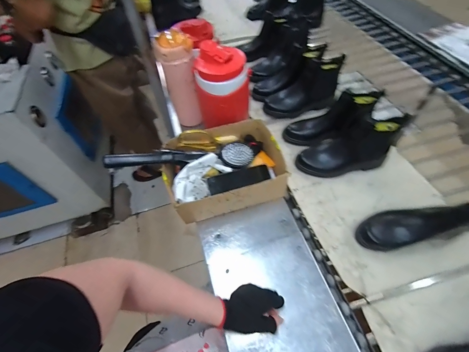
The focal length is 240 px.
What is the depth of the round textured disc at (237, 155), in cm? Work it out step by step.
Endpoints: (219, 156), (255, 156)
Actual size ≈ 9.4 cm
Size in the image = 255 − 219 = 36 px
Depth = focal length × actual size ÷ size in the image = 240 × 9.4 ÷ 36 = 62.7 cm
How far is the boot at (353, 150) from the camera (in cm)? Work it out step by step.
Endpoints: (300, 171), (411, 115)
Actual size ≈ 33.0 cm
Size in the image = √((411 − 300)² + (171 − 115)²) = 124 px
Depth = focal length × actual size ÷ size in the image = 240 × 33.0 ÷ 124 = 63.9 cm
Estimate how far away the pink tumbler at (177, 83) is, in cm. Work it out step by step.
Endpoints: (170, 28), (190, 127)
Actual size ≈ 29.0 cm
Size in the image = √((190 − 170)² + (127 − 28)²) = 101 px
Depth = focal length × actual size ÷ size in the image = 240 × 29.0 ÷ 101 = 68.9 cm
